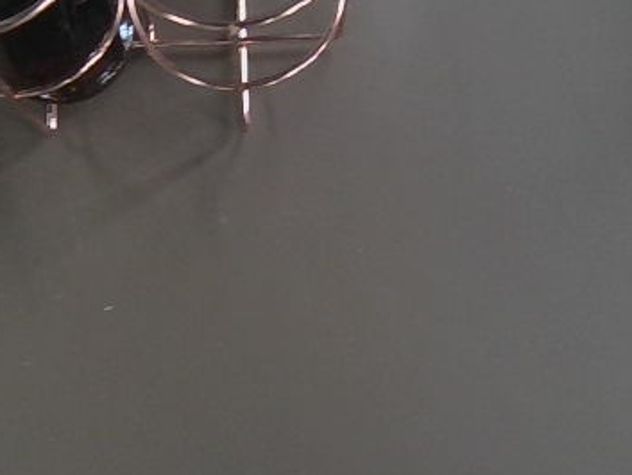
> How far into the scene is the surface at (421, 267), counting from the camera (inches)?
14.5 in
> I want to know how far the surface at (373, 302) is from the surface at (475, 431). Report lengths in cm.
6.8 cm
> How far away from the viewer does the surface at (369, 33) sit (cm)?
38.3 cm
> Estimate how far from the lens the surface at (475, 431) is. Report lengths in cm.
35.8 cm
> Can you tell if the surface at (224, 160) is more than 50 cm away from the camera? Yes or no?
no
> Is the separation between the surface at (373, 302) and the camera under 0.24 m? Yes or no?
no
